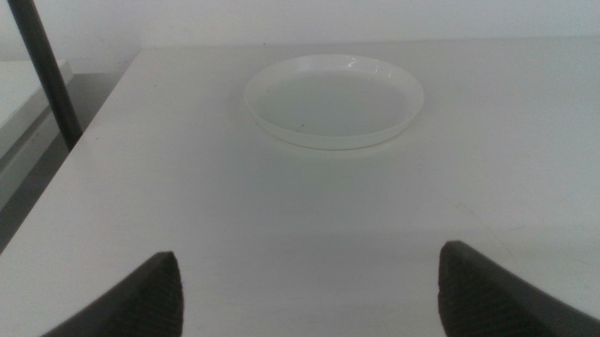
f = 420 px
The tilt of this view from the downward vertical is 53 degrees.
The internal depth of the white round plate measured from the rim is 1.6cm.
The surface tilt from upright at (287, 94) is 89 degrees.
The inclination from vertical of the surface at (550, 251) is 90 degrees.
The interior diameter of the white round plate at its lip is 18.0cm.
